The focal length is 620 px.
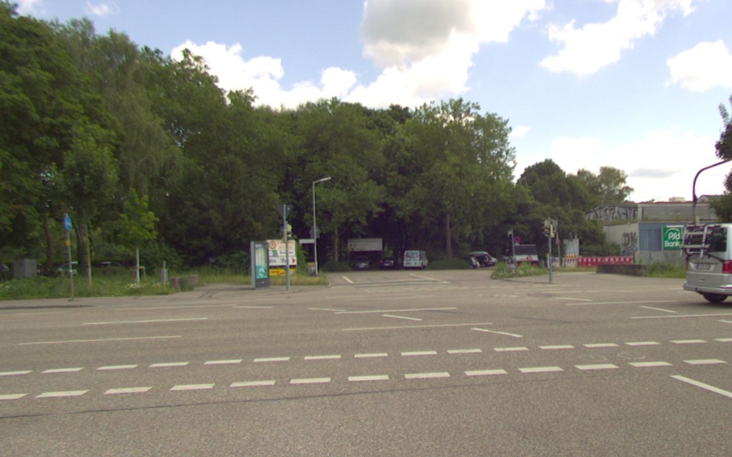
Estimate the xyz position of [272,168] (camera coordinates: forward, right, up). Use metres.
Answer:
(59.81, -8.62, 5.42)

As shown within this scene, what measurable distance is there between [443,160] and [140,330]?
56.8 m

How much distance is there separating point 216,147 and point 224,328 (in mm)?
49795

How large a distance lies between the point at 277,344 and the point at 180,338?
94.2 inches

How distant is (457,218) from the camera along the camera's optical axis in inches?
2349

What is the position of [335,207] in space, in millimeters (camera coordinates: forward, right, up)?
(58720, -2782, 1925)

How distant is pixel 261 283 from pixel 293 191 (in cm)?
3197

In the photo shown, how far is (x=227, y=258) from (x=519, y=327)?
3899cm

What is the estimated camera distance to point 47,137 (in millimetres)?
37216

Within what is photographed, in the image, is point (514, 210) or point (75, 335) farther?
point (514, 210)

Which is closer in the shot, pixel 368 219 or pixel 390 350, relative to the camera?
pixel 390 350

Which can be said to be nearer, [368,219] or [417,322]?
[417,322]

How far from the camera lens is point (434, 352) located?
891cm

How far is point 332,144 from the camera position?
212 ft

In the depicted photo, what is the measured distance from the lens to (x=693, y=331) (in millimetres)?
9879

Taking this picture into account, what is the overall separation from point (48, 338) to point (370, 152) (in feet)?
166

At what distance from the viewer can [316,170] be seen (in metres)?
61.1

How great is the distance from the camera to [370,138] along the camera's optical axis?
63.1 m

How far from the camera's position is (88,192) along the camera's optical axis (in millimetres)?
29098

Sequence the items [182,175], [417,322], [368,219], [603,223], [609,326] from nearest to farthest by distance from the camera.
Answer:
[609,326] → [417,322] → [182,175] → [603,223] → [368,219]

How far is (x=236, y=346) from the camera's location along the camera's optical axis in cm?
1030

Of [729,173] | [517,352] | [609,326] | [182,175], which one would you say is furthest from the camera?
[182,175]

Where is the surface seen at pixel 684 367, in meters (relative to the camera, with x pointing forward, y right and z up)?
(6.93, 3.77, -1.59)
